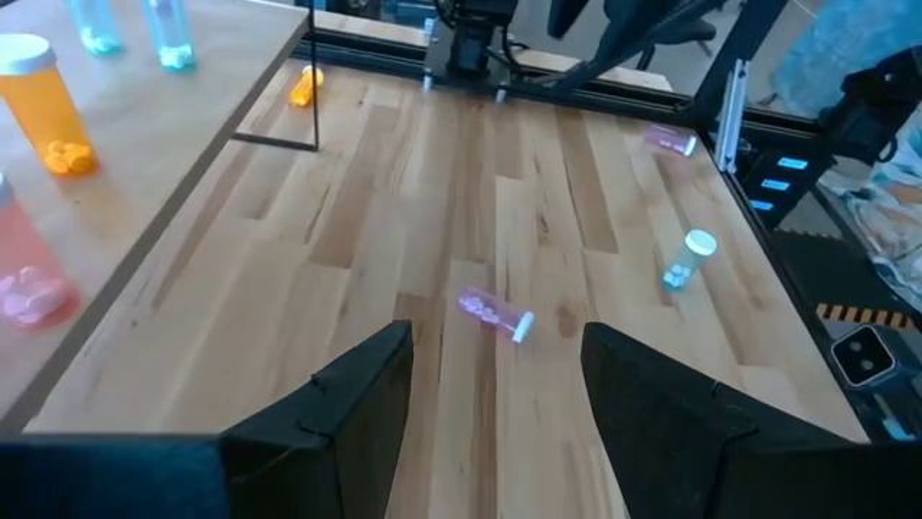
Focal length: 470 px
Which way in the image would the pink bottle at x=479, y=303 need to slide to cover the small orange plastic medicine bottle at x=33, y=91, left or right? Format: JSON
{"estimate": "left"}
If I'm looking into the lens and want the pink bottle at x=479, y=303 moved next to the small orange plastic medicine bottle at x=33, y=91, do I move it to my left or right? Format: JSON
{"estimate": "right"}
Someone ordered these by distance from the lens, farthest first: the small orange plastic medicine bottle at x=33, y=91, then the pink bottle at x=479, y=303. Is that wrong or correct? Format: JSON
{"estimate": "wrong"}
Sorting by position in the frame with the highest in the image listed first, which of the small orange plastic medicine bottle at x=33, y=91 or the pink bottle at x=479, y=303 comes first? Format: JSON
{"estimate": "the small orange plastic medicine bottle"}
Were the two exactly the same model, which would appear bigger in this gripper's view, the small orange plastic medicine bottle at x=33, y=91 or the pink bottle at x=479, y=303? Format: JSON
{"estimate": "the small orange plastic medicine bottle"}
